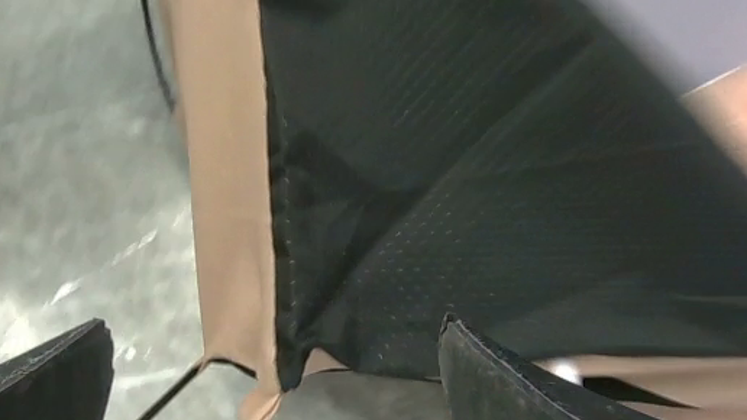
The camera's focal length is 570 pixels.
Input: Advance the TCP 0.05m along its approach direction: would it remain short of the thin black pole at [146, 419]?
Output: Yes
Input: Compute the lateral displacement of the thin black pole at [146, 419] from the center of the fingertips. I need it in meters. Digits only. Positive means right.
Output: -0.122
